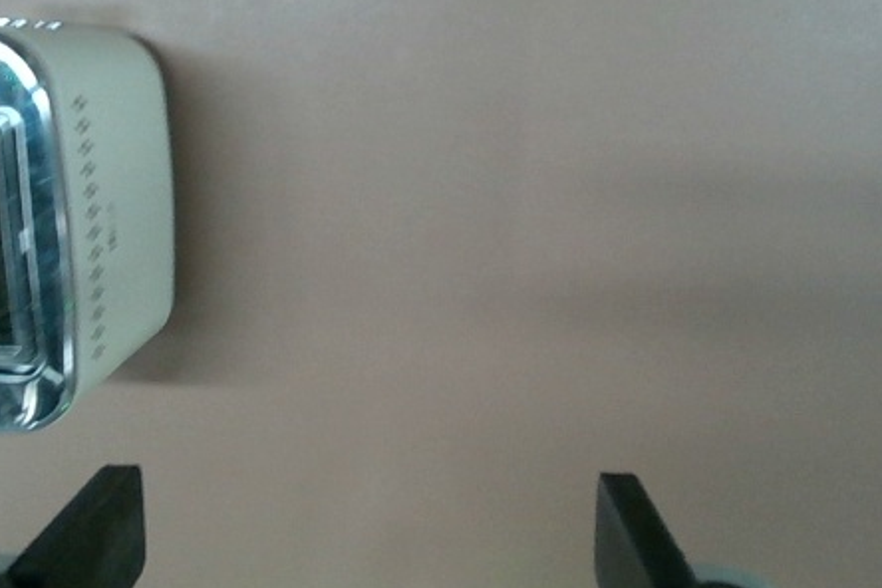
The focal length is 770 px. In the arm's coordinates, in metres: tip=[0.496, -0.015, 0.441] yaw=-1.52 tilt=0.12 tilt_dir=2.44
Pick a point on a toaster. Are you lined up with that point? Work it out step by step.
Toaster: at (26, 124)
Spot straight below the gripper: (452, 203)
Offset right in the picture ~ -0.229 m
Offset up in the picture ~ 0.076 m
Picture right, in the arm's axes = (cos(yaw), sin(yaw)) = (cos(-1.52), sin(-1.52)) = (0.051, -0.999)
Picture up, in the arm's axes = (-sin(yaw), cos(yaw)) = (0.999, 0.051)
Move = offset right * picture right + offset up * picture up = -0.229 * (0.051, -0.999) + 0.076 * (0.999, 0.051) = (0.064, 0.233) m
Goal = tip + move = (0.496, -0.015) + (0.064, 0.233) = (0.560, 0.218) m
Length of the move = sqrt(0.064**2 + 0.233**2) = 0.242 m
Lined up (within 0.02 m)? 0.242 >= 0.02, so no
